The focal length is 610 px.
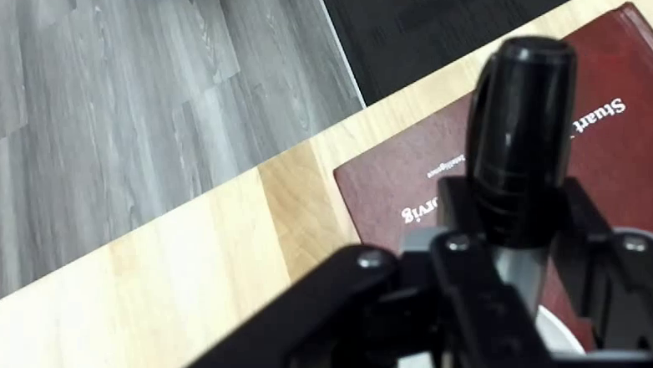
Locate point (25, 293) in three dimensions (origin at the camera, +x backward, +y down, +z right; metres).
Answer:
(-0.488, 0.080, -0.220)

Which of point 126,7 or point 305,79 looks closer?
point 305,79

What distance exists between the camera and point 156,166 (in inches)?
65.05

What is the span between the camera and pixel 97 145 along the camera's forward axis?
176.3cm

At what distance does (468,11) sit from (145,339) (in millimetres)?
1181

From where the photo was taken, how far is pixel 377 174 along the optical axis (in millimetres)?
353

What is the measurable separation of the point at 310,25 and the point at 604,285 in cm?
150.9

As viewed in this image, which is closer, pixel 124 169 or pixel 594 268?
pixel 594 268

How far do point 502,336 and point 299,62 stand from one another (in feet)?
4.928

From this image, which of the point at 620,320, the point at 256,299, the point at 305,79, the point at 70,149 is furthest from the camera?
the point at 70,149

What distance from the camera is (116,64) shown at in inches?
71.79

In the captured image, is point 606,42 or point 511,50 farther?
point 606,42

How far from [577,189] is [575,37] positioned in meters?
0.204

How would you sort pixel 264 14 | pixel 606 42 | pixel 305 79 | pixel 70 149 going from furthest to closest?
1. pixel 70 149
2. pixel 264 14
3. pixel 305 79
4. pixel 606 42

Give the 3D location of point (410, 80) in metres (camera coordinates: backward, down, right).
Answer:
(-1.405, -0.241, 0.196)

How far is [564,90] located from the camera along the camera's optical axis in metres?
0.137

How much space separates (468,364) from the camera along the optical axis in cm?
8.8

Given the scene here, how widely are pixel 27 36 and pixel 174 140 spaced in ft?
2.433

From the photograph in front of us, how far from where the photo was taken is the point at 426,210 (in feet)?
1.097

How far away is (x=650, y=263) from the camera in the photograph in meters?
0.116

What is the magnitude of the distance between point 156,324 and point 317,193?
14.0cm

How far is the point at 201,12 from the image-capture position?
1.746 metres

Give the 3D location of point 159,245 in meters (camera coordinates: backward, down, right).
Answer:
(-0.450, 0.043, -0.115)
